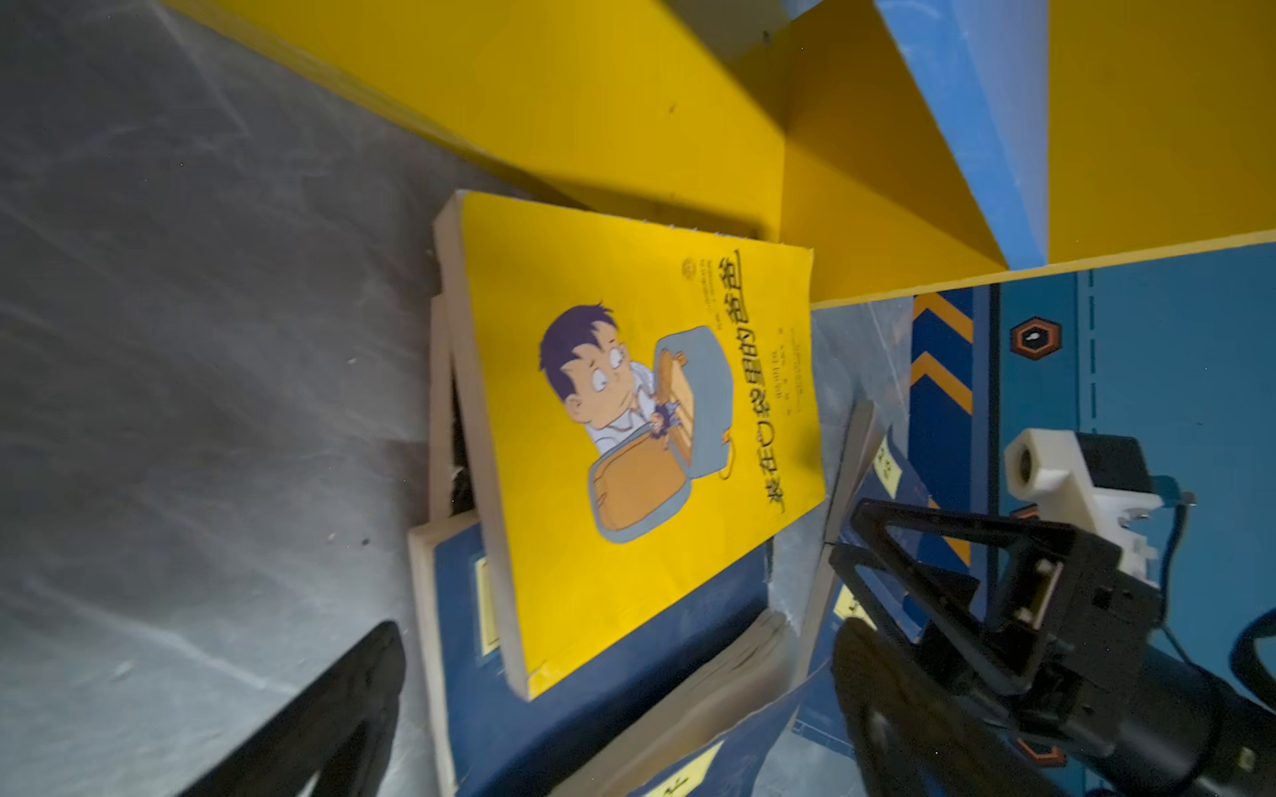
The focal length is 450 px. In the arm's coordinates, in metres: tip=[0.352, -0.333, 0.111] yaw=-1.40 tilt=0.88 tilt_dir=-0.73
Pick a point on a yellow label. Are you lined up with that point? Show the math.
Yellow label: pixel (702, 759)
Spot straight below the gripper: (492, 579)
Offset right in the image ≈ 0.096 m
Offset up in the image ≈ -0.095 m
Image right, in the arm's axes = (cos(yaw), sin(yaw)) = (cos(-1.40), sin(-1.40)) = (0.170, -0.985)
Image up, in the arm's axes = (-sin(yaw), cos(yaw)) = (0.985, 0.170)
Move = offset right × image right + offset up × image up = 0.096 × (0.170, -0.985) + (-0.095) × (0.985, 0.170) = (-0.077, -0.111) m
New position = tip + move = (0.352, -0.333) + (-0.077, -0.111) = (0.275, -0.444) m
Distance to move = √((-0.077)² + (-0.111)²) = 0.135 m
Lined up (within 0.02 m)? 0.135 ≥ 0.02, so no
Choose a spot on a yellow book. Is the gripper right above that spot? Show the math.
Yellow book: pixel (631, 333)
Spot straight below the gripper: (492, 579)
Offset right in the image ≈ 0.058 m
Offset up in the image ≈ 0.074 m
Image right, in the arm's axes = (cos(yaw), sin(yaw)) = (cos(-1.40), sin(-1.40)) = (0.170, -0.985)
Image up, in the arm's axes = (-sin(yaw), cos(yaw)) = (0.985, 0.170)
Move = offset right × image right + offset up × image up = 0.058 × (0.170, -0.985) + 0.074 × (0.985, 0.170) = (0.083, -0.045) m
New position = tip + move = (0.352, -0.333) + (0.083, -0.045) = (0.435, -0.378) m
Distance to move = √(0.083² + (-0.045)²) = 0.094 m
Lined up (within 0.02 m)? 0.094 ≥ 0.02, so no
